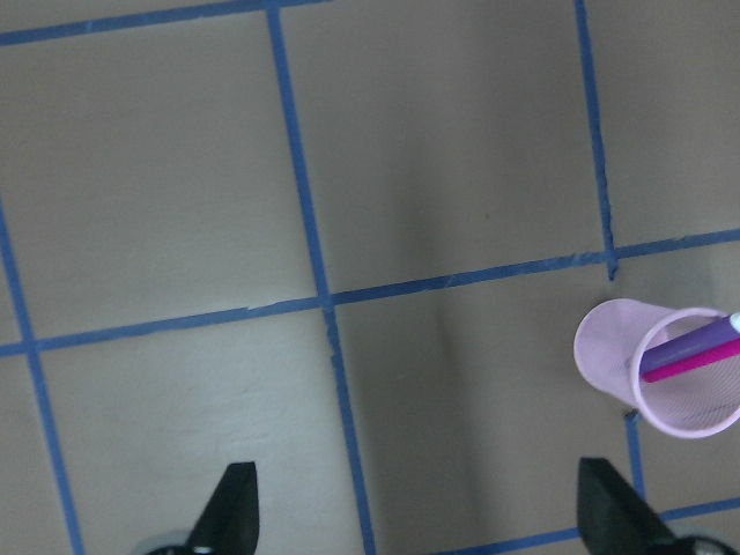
Q: fingertip offset to the purple pen near (720,332) in gripper frame?

8.4 inches to the right, 0.1 inches up and 7.5 inches forward

